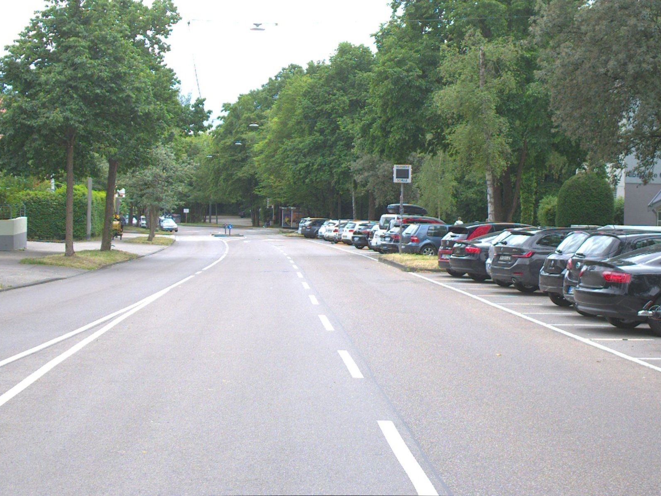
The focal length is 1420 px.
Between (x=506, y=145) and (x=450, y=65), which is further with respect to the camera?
(x=450, y=65)

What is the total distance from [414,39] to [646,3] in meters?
30.7

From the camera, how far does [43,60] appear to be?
44832 mm

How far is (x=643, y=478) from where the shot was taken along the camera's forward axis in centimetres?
874

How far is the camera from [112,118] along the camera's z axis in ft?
150

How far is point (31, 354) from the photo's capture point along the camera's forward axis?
53.3 ft

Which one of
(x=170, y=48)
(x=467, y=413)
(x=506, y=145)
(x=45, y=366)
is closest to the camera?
(x=467, y=413)

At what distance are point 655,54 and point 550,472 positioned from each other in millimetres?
21267

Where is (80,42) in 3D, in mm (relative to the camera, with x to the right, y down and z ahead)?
(-7838, -6382, 44289)

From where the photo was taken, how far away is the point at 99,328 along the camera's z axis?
2001 cm

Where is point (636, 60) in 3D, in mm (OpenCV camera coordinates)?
(6275, -3822, 29065)

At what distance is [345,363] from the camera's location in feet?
51.5

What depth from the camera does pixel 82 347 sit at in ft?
55.7

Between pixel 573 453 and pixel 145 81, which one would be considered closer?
pixel 573 453

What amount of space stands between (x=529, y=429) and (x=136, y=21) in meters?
44.8

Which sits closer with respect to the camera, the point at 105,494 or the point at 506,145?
the point at 105,494

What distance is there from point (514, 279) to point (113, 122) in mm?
19849

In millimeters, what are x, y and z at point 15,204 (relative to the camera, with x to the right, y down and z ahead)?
(-12728, -1728, 57187)

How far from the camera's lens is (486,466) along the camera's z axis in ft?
29.7

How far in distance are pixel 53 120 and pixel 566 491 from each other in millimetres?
35736

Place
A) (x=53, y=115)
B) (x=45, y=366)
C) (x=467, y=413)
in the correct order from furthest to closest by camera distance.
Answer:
(x=53, y=115) > (x=45, y=366) > (x=467, y=413)

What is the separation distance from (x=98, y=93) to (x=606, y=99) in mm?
18309

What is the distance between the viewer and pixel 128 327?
19937 millimetres
